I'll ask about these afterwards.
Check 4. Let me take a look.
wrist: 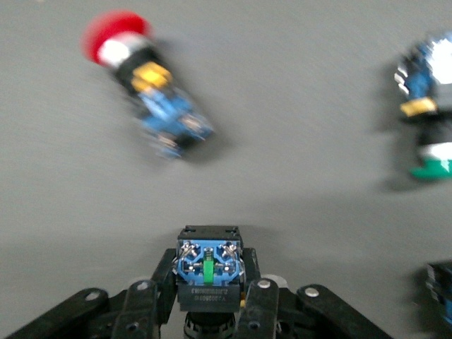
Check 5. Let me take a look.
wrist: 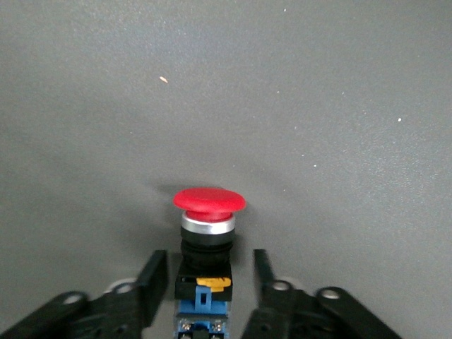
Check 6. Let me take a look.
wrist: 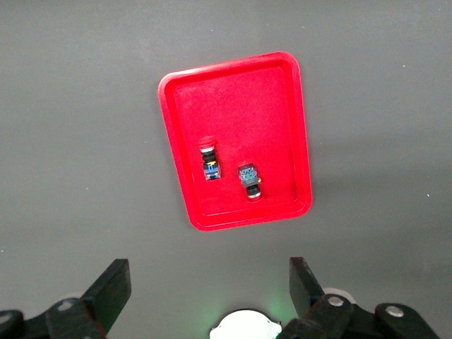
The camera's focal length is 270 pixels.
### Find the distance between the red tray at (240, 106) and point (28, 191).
Measured in 3D, the distance from the red tray at (240, 106) to point (28, 191) is 20.0 in.

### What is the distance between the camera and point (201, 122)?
The depth at point (201, 122) is 21.9 in.

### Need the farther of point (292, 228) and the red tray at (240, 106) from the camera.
Out of point (292, 228) and the red tray at (240, 106), the one further from the camera is point (292, 228).

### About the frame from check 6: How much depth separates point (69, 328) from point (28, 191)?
Seen from the camera, point (28, 191) lies further off than point (69, 328) by about 20.5 in.

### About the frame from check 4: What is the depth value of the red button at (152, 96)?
The red button at (152, 96) has a depth from the camera of 5.5 in.

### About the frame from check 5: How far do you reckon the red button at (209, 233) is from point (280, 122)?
The real-world distance between the red button at (209, 233) and point (280, 122) is approximately 3.1 in.

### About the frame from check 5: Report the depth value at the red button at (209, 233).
In camera coordinates, the red button at (209, 233) has a depth of 5.5 in.

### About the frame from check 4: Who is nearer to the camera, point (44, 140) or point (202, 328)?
In the comparison between point (44, 140) and point (202, 328), the closer to the camera is point (202, 328).

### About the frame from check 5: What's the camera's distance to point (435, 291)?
In camera coordinates, point (435, 291) has a depth of 7.2 in.

